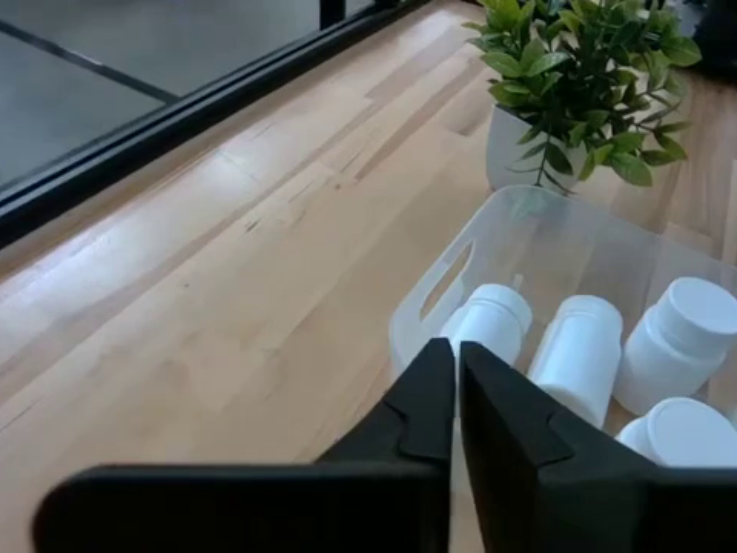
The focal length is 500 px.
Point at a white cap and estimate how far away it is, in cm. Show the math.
Location: (699, 315)
Endpoints: (665, 291), (732, 344)
Size in the image = sqrt((732 - 665)^2 + (344 - 291)^2) = 85 px
Real size ≈ 3.7 cm
Depth = focal length * real size / size in the image = 500 * 3.7 / 85 = 21.8 cm
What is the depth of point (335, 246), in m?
0.336
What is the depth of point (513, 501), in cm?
6.6
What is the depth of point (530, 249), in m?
0.337
